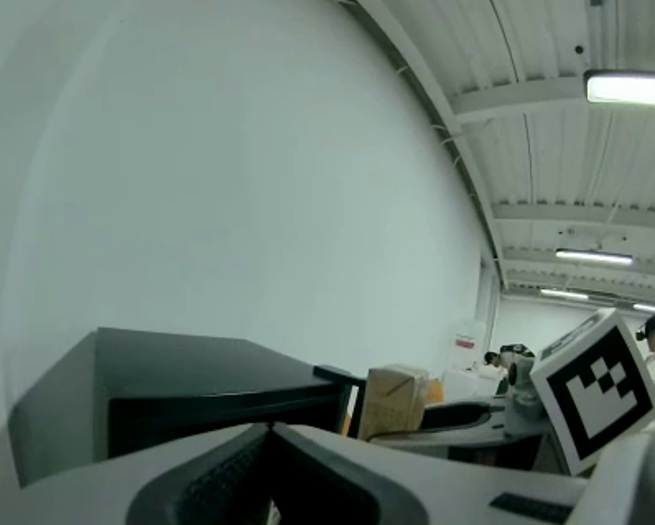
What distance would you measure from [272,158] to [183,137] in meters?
0.267

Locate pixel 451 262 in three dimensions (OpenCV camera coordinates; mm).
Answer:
(1068, -20, 2143)

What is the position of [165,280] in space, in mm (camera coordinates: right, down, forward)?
(-351, 31, 468)

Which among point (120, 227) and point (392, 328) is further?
point (392, 328)

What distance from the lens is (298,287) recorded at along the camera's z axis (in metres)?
0.783

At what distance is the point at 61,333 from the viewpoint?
0.952ft

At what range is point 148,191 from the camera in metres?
0.446

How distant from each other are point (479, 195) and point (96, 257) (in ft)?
10.918

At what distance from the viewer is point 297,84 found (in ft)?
2.645

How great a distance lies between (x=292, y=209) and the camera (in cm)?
76.7

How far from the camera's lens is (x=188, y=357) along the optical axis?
0.320m

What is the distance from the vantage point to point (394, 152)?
133.9 cm

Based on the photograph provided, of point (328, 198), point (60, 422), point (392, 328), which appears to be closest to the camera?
point (60, 422)

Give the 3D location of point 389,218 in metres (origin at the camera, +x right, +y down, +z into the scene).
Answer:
(0.302, -0.218, 1.255)

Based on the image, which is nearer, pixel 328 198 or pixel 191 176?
pixel 191 176

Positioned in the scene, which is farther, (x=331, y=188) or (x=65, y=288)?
(x=331, y=188)

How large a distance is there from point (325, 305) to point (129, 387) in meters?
0.738

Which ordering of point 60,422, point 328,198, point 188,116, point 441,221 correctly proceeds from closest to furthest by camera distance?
1. point 60,422
2. point 188,116
3. point 328,198
4. point 441,221

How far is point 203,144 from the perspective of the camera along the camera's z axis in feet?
1.795

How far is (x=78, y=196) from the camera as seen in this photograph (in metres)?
0.330

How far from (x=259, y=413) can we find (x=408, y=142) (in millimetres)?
1662

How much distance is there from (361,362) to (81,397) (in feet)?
3.398

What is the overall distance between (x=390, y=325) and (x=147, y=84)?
134.5 cm
